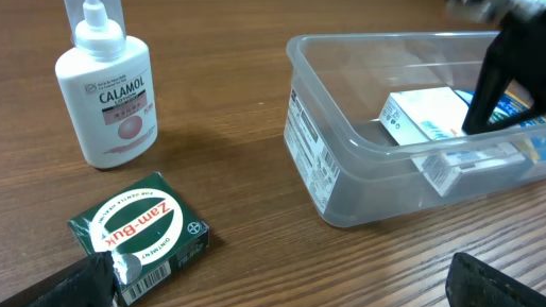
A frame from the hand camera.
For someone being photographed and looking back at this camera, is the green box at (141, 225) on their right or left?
right

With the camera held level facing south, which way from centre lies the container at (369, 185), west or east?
west

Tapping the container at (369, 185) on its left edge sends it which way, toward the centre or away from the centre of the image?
away from the centre

